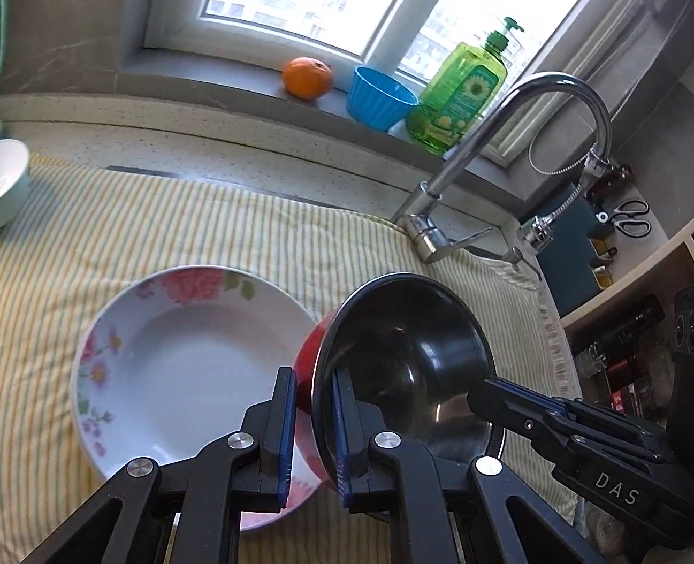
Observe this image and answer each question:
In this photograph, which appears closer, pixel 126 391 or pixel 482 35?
pixel 126 391

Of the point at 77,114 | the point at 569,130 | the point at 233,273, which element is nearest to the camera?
the point at 233,273

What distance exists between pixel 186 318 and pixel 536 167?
732 millimetres

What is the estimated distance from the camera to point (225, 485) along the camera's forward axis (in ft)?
0.192

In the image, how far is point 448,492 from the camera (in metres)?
0.065

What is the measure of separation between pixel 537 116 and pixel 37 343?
2.937 ft

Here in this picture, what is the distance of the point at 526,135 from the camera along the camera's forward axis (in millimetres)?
619

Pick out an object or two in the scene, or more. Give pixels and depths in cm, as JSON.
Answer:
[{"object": "chrome tap", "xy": [480, 136], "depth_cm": 32.5}, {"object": "floral plate", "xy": [192, 364], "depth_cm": 20.8}, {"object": "blue cup", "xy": [382, 97], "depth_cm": 41.6}, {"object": "green soap bottle", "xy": [465, 91], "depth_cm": 43.6}]

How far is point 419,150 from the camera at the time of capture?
522 millimetres

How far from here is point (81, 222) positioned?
23.8cm

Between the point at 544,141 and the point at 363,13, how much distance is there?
0.464 metres

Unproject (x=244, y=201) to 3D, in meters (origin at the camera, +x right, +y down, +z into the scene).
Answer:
(-0.112, -0.090, 0.345)

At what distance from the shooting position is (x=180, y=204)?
0.305 metres

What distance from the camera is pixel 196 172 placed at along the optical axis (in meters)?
0.381

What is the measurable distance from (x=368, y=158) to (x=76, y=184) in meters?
0.424

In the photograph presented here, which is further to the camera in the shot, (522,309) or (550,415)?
(522,309)

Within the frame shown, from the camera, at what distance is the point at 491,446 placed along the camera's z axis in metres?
0.141

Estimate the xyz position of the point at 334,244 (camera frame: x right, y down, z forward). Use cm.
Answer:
(-1.4, -4.2, 37.3)
